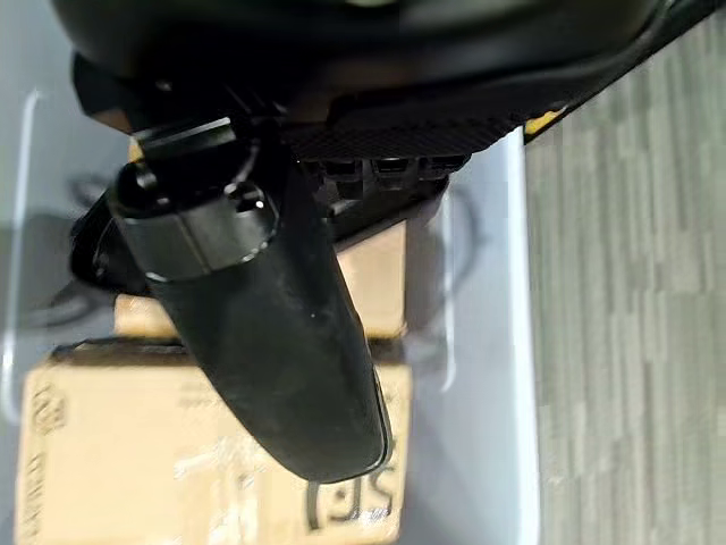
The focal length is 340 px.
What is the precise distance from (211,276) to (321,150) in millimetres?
33

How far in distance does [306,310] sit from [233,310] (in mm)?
12

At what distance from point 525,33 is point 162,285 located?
0.197 feet

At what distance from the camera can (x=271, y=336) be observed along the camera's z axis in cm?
6.1

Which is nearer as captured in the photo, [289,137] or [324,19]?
[324,19]

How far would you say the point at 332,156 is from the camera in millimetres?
71

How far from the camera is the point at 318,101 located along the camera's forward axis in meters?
0.052

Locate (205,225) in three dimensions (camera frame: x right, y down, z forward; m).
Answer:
(-0.023, -0.008, 0.050)

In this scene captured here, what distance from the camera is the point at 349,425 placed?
3.17 inches

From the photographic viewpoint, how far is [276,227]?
0.175 ft

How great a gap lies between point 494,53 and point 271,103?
0.105 ft

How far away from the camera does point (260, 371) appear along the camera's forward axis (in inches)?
2.56

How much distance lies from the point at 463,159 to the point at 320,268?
51 millimetres

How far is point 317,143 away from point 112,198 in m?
0.035

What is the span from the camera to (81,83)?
1.89 inches

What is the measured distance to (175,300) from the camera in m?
0.055

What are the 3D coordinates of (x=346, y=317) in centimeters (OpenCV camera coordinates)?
(-0.3, 0.7, 6.8)

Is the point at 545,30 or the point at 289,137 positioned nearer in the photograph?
the point at 545,30

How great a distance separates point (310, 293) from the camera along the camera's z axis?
0.197 feet

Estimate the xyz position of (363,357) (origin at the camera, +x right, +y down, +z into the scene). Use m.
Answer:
(0.000, 0.016, 0.075)
